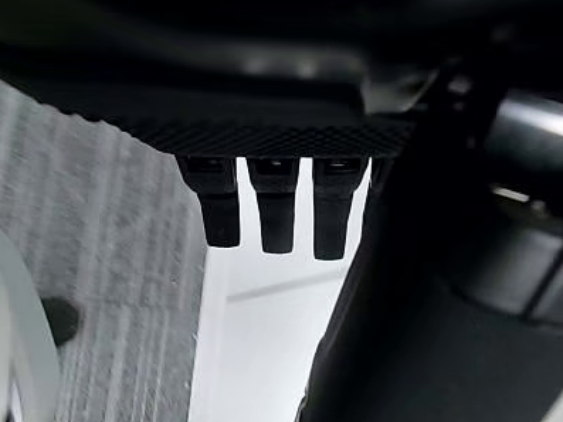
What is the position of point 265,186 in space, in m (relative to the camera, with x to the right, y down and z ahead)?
(-0.004, -0.007, 0.127)

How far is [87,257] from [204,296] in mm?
170

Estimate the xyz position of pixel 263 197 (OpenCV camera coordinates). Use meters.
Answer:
(-0.006, -0.004, 0.141)

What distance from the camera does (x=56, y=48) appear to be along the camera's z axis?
55 mm

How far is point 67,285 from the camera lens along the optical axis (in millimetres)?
571

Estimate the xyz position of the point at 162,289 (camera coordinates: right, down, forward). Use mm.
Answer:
(-176, 117, 624)

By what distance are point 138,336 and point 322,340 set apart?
0.588 meters

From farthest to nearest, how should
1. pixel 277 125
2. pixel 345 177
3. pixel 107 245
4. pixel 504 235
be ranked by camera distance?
pixel 107 245 > pixel 345 177 > pixel 277 125 > pixel 504 235

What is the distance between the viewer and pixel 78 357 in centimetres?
55.1

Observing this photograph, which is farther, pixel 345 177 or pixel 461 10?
pixel 345 177

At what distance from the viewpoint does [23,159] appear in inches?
23.35

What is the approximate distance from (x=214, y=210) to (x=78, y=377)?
20.44 inches

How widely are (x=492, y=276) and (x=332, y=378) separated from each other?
0.027 m

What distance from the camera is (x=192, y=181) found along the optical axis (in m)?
0.122

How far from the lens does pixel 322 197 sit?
0.127m

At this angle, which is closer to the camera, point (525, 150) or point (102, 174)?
point (525, 150)

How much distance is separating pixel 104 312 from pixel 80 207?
149 mm

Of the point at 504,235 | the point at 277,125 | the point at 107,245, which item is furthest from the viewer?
the point at 107,245

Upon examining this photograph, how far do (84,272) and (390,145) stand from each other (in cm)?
59.6

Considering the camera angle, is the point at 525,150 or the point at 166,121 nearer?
the point at 525,150

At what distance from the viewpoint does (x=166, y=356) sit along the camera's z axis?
598mm

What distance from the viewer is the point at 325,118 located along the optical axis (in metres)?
0.065

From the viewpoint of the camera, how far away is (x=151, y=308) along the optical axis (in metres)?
0.609
